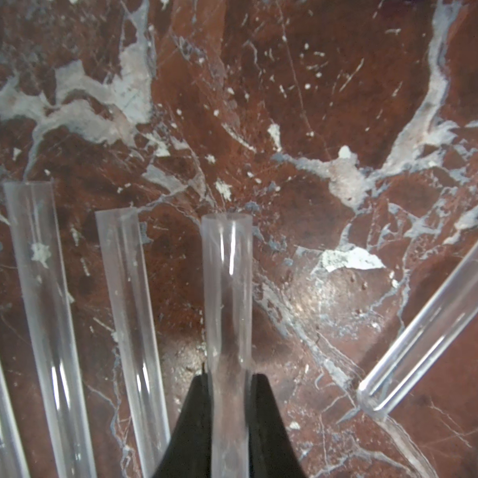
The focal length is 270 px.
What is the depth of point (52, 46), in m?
0.103
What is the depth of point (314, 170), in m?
0.111
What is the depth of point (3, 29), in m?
0.102
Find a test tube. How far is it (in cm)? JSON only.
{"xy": [32, 214], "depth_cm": 11.1}
